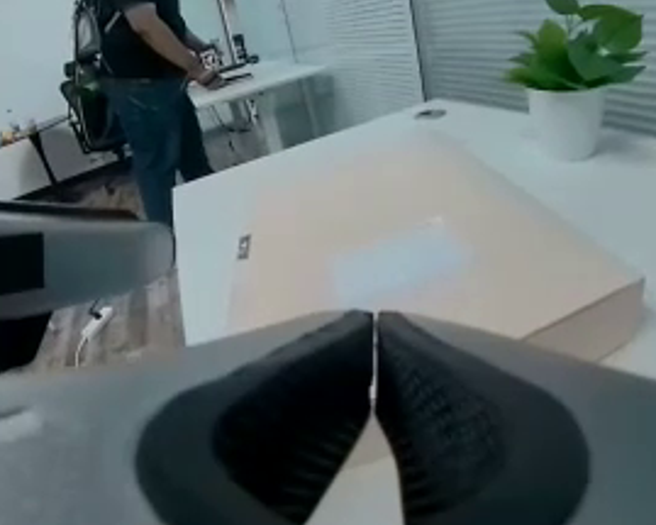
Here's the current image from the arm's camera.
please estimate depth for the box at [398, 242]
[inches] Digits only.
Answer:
10.4
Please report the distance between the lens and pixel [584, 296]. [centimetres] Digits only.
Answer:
17.8
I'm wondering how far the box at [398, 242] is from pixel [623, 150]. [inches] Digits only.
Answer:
14.5
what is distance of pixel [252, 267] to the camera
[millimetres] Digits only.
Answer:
285
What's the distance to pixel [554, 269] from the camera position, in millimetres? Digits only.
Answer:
199
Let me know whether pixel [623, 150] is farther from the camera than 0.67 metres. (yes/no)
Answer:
no
